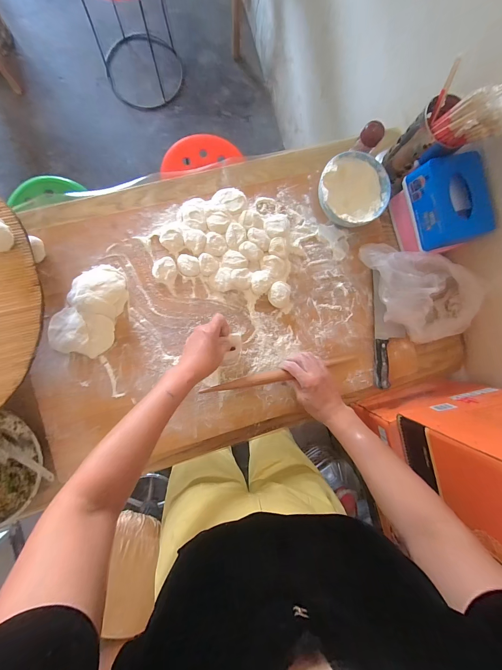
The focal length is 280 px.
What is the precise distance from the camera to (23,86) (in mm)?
1258

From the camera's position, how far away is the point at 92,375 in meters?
0.566

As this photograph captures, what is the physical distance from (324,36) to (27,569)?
1345 mm

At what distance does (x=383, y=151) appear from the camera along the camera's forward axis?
2.192 ft

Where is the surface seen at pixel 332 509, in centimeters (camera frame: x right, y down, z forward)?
(14.8, 31.7, 51.9)

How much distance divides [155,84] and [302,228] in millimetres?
1208

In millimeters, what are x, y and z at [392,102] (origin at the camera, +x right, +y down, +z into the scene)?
(357, -584, 715)

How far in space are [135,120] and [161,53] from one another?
0.915ft

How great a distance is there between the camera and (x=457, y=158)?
1.752 feet

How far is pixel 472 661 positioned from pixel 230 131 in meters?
1.794

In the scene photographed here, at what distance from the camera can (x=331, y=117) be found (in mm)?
965

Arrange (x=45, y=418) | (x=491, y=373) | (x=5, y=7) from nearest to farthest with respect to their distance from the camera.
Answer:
(x=45, y=418) < (x=491, y=373) < (x=5, y=7)

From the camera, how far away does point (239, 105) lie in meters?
1.458

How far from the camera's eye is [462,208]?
54.8 cm

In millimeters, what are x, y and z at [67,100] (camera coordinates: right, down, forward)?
(-836, -1067, 1293)

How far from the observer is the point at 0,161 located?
1288mm

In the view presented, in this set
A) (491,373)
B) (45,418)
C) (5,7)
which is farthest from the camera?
(5,7)

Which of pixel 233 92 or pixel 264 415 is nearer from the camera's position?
pixel 264 415

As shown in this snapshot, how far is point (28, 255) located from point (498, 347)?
36.62 inches

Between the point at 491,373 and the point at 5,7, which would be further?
the point at 5,7

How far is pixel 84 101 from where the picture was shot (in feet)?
4.252

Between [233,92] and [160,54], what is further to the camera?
[233,92]

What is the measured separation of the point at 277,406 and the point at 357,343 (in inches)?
9.00
